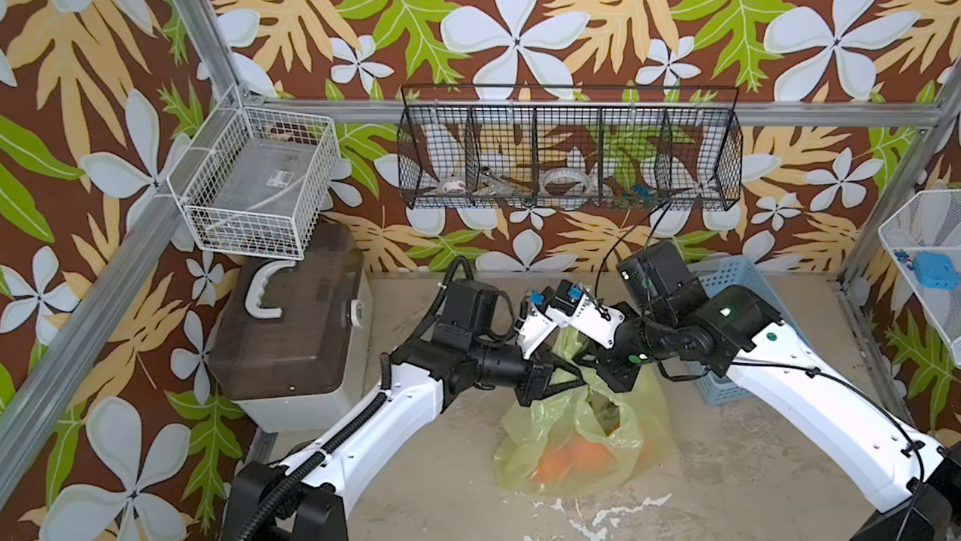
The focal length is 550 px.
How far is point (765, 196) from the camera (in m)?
1.110
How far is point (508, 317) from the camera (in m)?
0.700
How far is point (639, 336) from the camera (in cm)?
63.5
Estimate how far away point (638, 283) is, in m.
0.595
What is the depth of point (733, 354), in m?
0.524
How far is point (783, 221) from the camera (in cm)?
116.0
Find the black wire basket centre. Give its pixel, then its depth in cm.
(538, 148), 98.8 cm
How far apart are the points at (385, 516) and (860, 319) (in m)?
1.051
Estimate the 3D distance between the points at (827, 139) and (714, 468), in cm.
62.9
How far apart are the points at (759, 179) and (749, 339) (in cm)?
67.1
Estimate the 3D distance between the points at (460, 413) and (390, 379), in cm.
44.5
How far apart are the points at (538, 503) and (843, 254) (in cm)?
86.9
